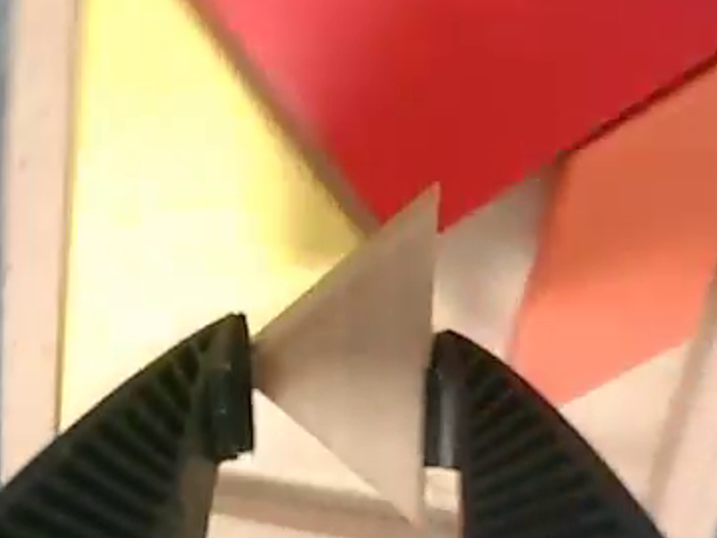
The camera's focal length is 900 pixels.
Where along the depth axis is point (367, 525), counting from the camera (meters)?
0.162 meters
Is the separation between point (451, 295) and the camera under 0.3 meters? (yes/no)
yes
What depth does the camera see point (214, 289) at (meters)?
0.146 meters
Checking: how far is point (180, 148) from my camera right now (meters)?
0.138 meters
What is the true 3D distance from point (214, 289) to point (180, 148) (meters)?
0.024 meters
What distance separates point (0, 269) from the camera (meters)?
0.158 meters
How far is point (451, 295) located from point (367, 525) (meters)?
0.045 meters
